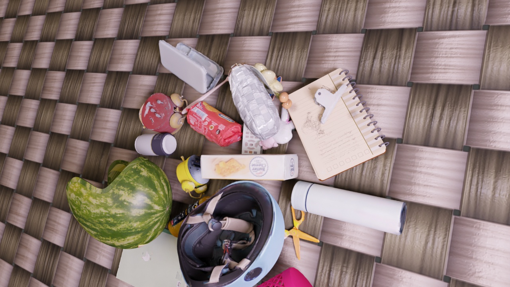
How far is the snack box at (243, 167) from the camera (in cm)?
85.6
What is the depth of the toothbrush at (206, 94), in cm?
101.4
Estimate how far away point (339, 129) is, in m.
0.812
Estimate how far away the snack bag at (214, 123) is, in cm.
97.0
